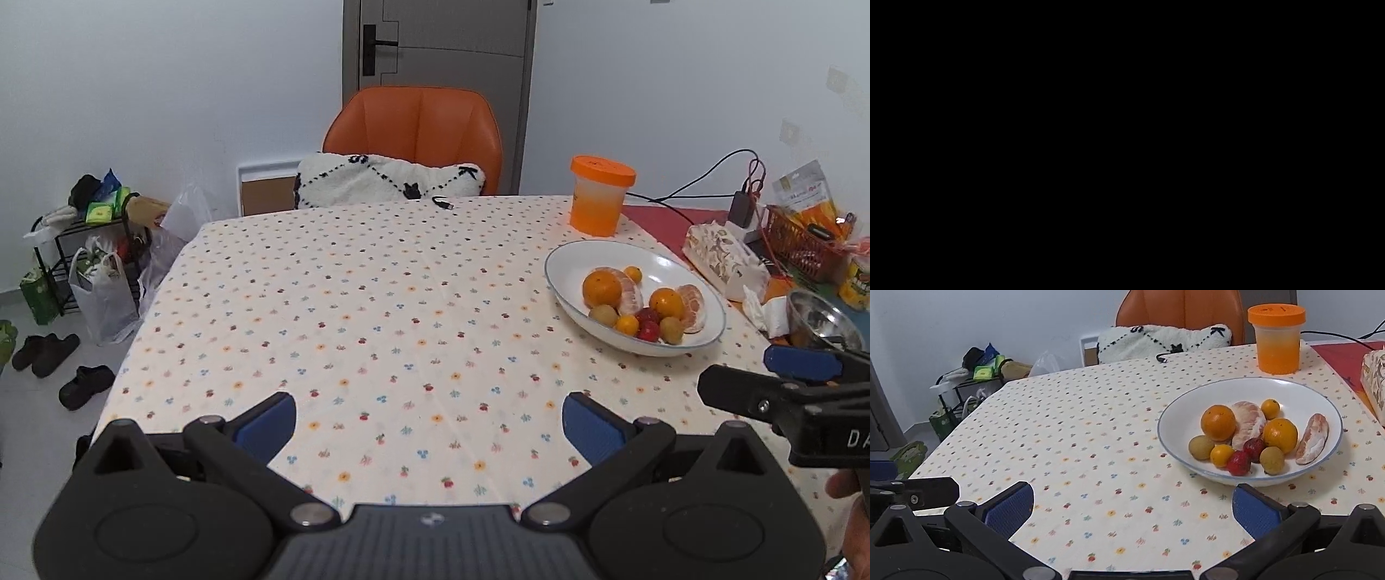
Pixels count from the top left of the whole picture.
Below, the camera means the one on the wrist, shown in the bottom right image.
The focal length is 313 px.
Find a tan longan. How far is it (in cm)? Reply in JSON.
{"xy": [1201, 448], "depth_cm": 31.6}
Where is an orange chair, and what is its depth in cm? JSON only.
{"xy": [1183, 304], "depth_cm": 105.3}
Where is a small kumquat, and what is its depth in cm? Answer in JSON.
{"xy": [1272, 408], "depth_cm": 35.3}
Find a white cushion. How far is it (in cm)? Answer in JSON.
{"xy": [1160, 343], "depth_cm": 98.8}
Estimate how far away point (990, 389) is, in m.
1.922
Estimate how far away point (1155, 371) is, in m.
0.602
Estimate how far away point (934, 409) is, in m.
2.302
